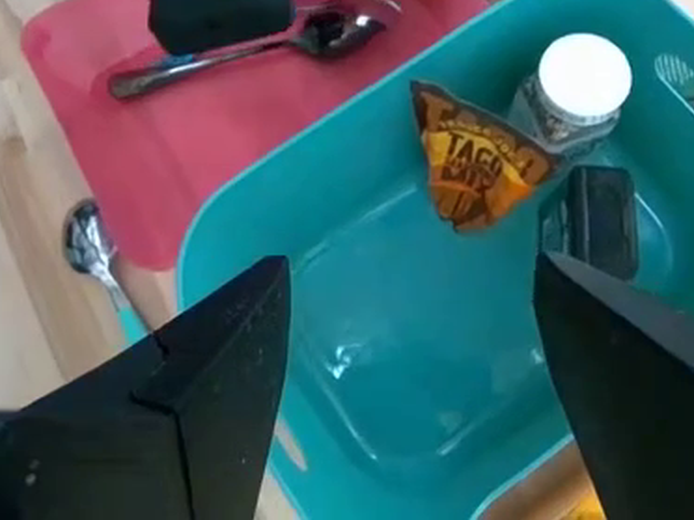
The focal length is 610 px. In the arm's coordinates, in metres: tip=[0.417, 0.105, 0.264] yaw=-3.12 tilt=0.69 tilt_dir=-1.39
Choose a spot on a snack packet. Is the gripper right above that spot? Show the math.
Snack packet: pixel (469, 159)
Spot straight below the gripper: (443, 356)
Error right in the picture ≈ 0.018 m
Error up in the picture ≈ 0.099 m
Picture right, in the arm's axes = (cos(yaw), sin(yaw)) = (cos(-3.12), sin(-3.12)) = (-1.000, -0.022)
Picture up, in the arm's axes = (-sin(yaw), cos(yaw)) = (0.022, -1.000)
Move = error right · picture right + error up · picture up = 0.018 · (-1.000, -0.022) + 0.099 · (0.022, -1.000) = (-0.016, -0.099) m
Target = tip + move = (0.417, 0.105) + (-0.016, -0.099) = (0.401, 0.006) m
Length of the move = √((-0.016)² + (-0.099)²) = 0.100 m
Lined up (within 0.02 m)? 0.100 ≥ 0.02, so no
